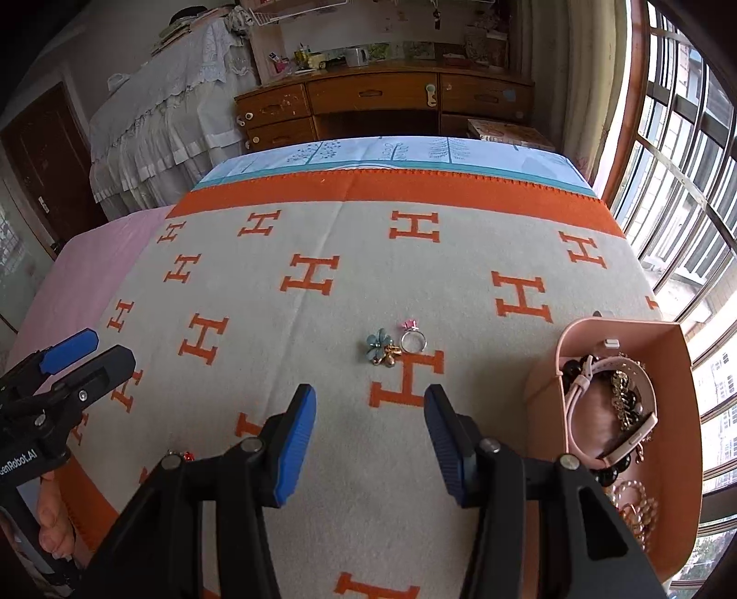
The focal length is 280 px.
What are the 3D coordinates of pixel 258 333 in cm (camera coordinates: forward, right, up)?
(20.6, -8.6, -1.3)

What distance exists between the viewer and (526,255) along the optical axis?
21.8cm

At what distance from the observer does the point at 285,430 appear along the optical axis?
8.4 cm

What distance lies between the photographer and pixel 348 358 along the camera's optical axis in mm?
185

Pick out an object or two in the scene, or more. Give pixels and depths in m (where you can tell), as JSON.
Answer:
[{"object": "open pink jewelry box", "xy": [682, 415]}, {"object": "grey blanket", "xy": [323, 369], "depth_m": 0.183}, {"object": "silver ring", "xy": [413, 340]}, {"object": "blue flower brooch", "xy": [380, 353], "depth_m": 0.172}, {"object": "pink watch strap", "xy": [576, 396], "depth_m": 0.118}]

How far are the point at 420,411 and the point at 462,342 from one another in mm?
55

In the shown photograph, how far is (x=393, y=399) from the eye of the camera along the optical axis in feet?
0.55

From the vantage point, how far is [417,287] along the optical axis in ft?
0.69

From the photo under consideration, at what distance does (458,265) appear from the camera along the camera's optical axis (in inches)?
8.63

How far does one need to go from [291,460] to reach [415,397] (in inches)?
4.04

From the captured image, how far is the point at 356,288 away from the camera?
0.715 feet

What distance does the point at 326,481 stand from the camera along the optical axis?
0.465 ft

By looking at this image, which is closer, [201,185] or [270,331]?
[270,331]

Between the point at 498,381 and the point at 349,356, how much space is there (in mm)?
99

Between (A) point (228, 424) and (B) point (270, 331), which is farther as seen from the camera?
(B) point (270, 331)

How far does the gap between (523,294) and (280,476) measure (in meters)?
0.20

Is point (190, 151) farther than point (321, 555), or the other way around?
point (190, 151)

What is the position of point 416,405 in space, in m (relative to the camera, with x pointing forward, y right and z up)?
(0.162, 0.028, -0.053)
